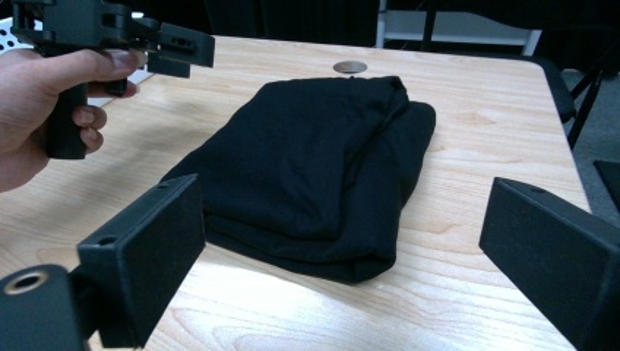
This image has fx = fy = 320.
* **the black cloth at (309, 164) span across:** 0.170 metres
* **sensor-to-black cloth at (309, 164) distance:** 0.240 metres
